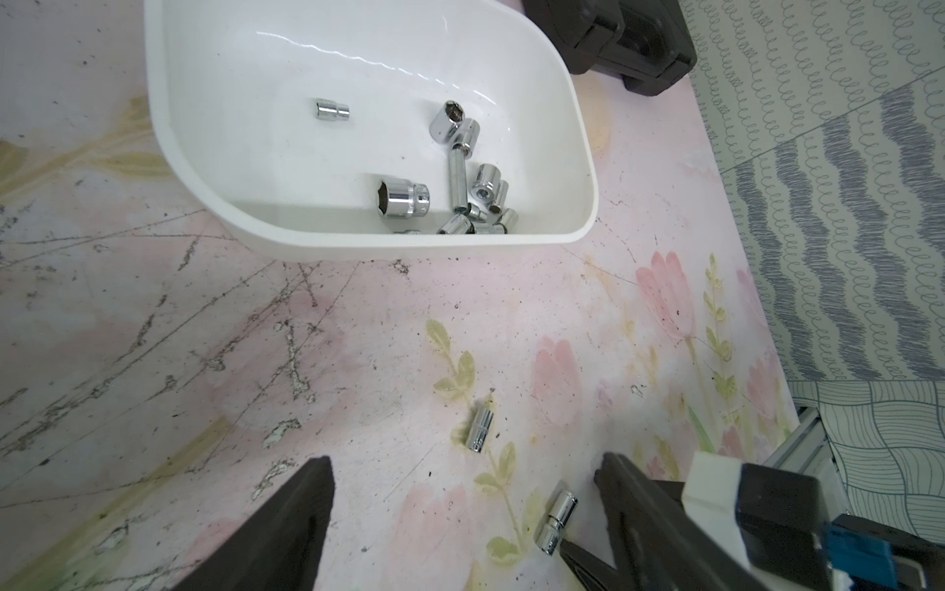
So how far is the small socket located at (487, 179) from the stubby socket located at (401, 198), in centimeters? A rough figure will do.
That's roughly 8 cm.
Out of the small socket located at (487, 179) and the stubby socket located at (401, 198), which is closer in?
The stubby socket, by the look of it.
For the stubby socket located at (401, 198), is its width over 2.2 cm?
yes
